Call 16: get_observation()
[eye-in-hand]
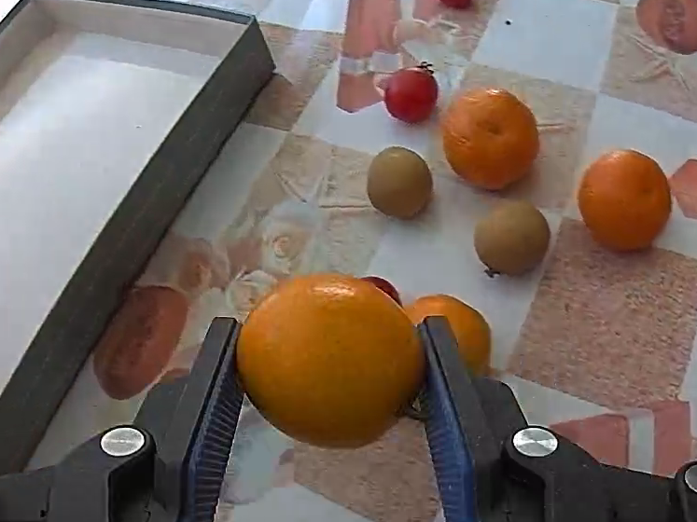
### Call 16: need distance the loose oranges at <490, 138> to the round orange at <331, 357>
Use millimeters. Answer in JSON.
{"answer_mm": 128}

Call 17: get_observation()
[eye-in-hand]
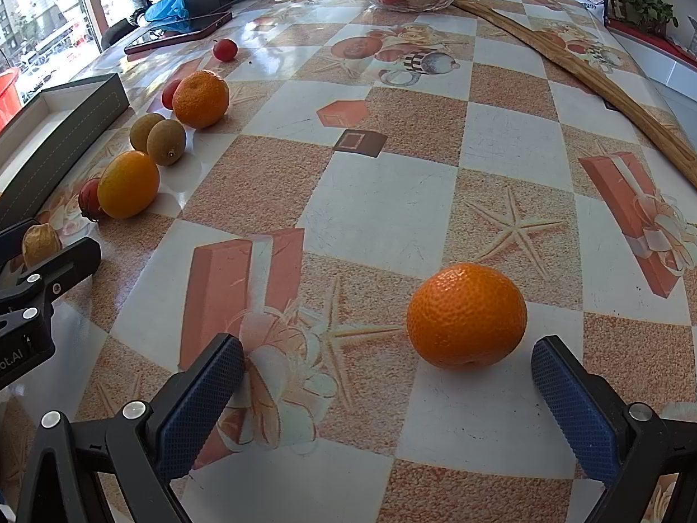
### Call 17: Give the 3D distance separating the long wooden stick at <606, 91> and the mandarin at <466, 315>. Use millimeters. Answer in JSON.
{"answer_mm": 230}

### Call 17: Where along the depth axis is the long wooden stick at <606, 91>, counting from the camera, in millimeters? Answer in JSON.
{"answer_mm": 206}

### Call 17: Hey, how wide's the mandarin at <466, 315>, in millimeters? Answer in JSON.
{"answer_mm": 35}

